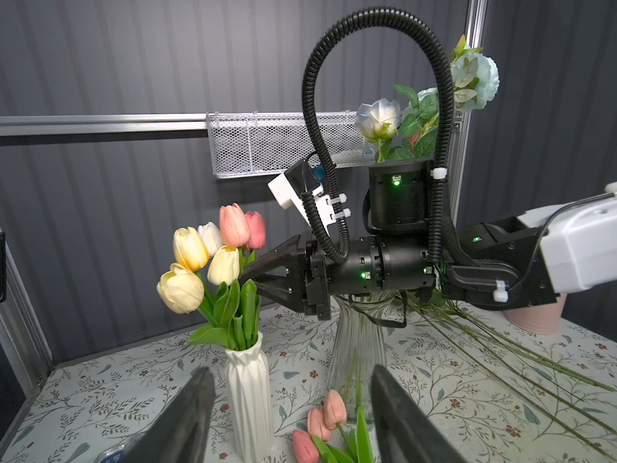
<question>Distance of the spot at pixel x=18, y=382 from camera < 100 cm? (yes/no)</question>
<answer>Yes.</answer>
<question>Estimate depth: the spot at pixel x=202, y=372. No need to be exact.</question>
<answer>~9 cm.</answer>
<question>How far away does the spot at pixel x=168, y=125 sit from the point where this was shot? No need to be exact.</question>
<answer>~50 cm.</answer>
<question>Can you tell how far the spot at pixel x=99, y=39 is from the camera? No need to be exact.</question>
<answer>~43 cm.</answer>
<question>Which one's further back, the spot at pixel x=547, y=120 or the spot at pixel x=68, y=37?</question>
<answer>The spot at pixel x=547, y=120.</answer>
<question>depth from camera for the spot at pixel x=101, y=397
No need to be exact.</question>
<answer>~45 cm.</answer>
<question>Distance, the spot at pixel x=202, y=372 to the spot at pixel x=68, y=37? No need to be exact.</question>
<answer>~61 cm.</answer>
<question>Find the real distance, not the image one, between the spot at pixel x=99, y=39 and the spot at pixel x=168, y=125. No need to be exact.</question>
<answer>~16 cm.</answer>
